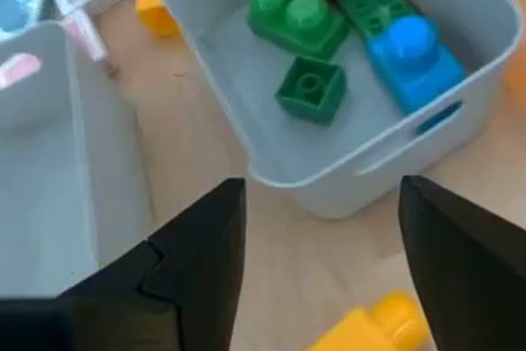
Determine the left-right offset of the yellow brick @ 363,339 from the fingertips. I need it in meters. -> 0.029 meters to the right or so.
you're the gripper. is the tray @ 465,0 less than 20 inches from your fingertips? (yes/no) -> yes
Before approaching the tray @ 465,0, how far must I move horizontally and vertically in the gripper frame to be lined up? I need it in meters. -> Go 0.084 meters to the right and 0.021 meters up.
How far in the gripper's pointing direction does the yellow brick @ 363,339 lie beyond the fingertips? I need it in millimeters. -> Still 71 millimeters.
